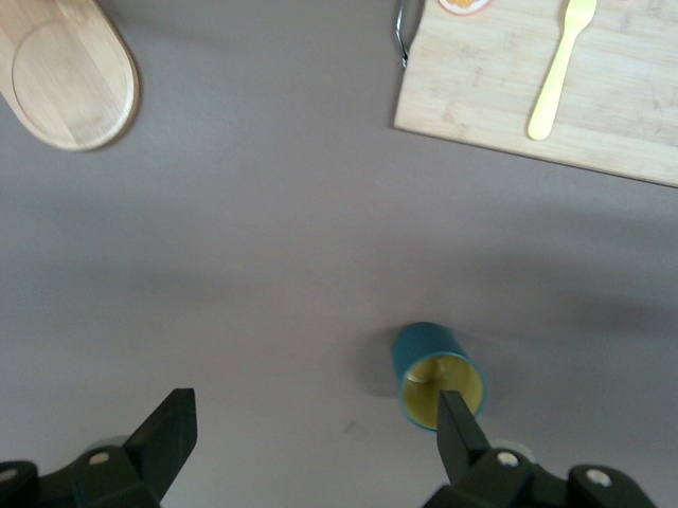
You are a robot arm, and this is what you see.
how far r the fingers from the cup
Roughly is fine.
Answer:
Close to 0.24 m.
